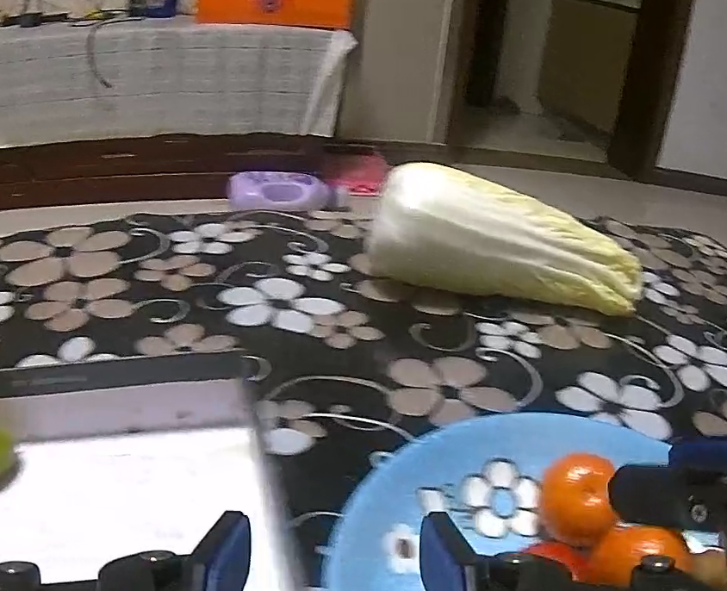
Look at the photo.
Q1. Find a blue flowered plate. Give the pixel, then the depth in cm. Not visible? Then just say skip.
A1. <406, 473>, 25.6 cm

Q2. Can you see a napa cabbage?
A2. Yes.

Q3. So is the spot at <193, 18> further from the camera than 300 cm, would you say?
A3. No.

Q4. Distance of the spot at <411, 294> from the lens?
A4. About 45.7 cm.

Q5. Where in the image can you see a white floor? Not visible? Then just say skip.
A5. <80, 508>

Q6. Is distance camera to the flowered tablecloth seen at <80, 301> smaller than 60 cm? Not visible? Then just say skip.
A6. Yes.

